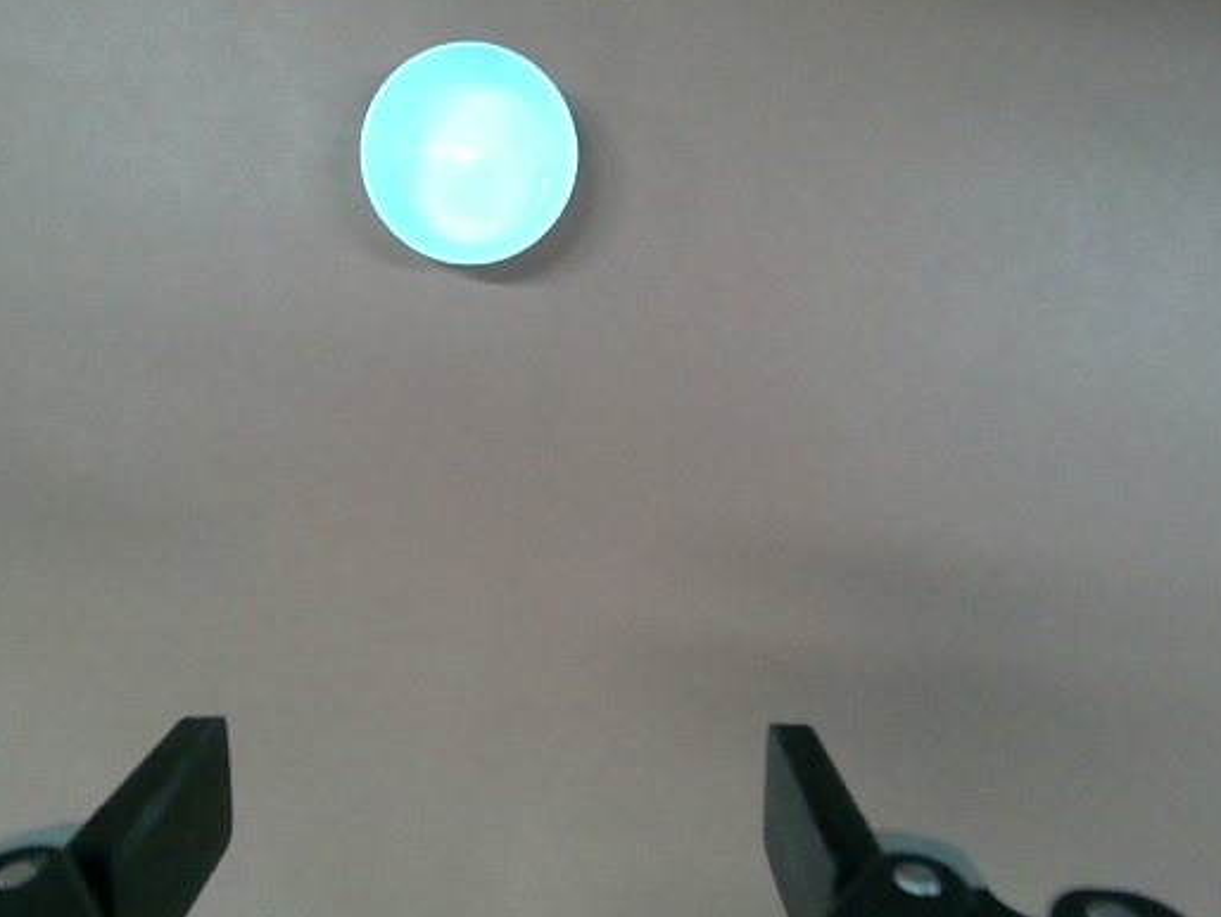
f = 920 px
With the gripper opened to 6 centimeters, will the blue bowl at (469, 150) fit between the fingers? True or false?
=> false
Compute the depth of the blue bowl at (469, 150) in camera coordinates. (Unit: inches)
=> 20.9 inches, roughly.
